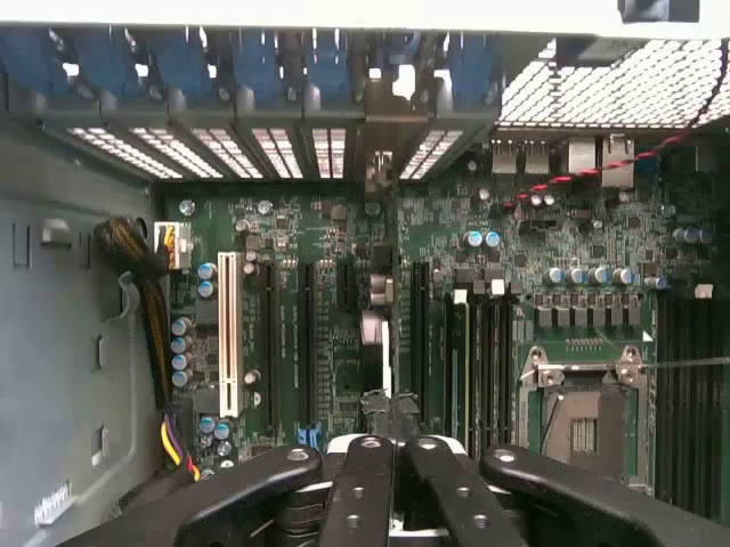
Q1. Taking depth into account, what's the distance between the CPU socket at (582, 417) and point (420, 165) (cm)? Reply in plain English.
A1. The CPU socket at (582, 417) and point (420, 165) sit about 17.0 cm from each other.

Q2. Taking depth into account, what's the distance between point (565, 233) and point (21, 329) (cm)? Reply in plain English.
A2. Point (565, 233) and point (21, 329) sit about 25.2 cm from each other.

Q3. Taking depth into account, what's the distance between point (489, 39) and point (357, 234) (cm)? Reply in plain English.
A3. Point (489, 39) and point (357, 234) sit about 13.8 cm from each other.

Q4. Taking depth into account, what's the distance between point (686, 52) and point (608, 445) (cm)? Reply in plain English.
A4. Point (686, 52) and point (608, 445) sit about 20.6 cm from each other.

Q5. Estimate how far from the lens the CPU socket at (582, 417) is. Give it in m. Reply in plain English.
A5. The CPU socket at (582, 417) appears at a camera distance of 0.253 m.

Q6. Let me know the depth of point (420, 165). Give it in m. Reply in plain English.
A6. Point (420, 165) sits 0.206 m from the camera.

